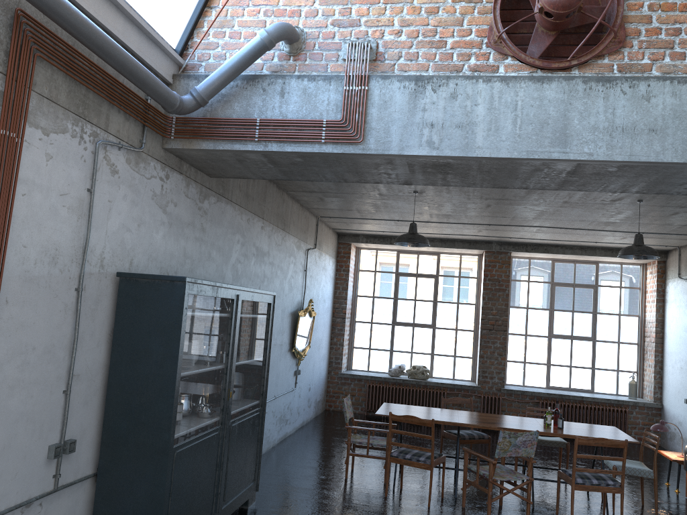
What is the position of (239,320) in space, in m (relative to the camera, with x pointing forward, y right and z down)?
(5.66, -0.99, 0.60)

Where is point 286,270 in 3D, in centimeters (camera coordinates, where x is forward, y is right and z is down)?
(930, -90, 20)

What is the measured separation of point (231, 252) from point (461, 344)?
7.87m

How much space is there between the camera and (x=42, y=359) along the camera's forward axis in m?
3.81

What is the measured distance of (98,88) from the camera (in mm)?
4158

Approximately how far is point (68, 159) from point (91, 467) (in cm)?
226

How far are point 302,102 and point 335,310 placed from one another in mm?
8600

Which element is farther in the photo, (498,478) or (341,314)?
(341,314)

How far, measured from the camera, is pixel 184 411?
462cm

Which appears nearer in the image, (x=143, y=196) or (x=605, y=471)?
(x=143, y=196)

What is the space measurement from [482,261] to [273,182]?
6.63 metres

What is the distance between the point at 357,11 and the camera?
16.8ft

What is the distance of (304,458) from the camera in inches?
338

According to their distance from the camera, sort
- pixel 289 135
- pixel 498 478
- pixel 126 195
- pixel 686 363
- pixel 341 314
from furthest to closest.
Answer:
pixel 341 314 → pixel 686 363 → pixel 498 478 → pixel 289 135 → pixel 126 195

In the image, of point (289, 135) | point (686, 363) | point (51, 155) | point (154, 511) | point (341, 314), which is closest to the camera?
point (51, 155)

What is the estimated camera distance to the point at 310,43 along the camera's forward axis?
5.15 meters

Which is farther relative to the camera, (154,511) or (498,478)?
(498,478)

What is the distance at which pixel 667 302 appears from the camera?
468 inches

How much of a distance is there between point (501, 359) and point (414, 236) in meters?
5.55

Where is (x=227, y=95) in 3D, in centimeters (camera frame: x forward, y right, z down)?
(512, -100, -139)

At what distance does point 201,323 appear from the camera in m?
4.85

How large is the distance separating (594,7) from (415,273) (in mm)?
9234

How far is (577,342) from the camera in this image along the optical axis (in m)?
13.0
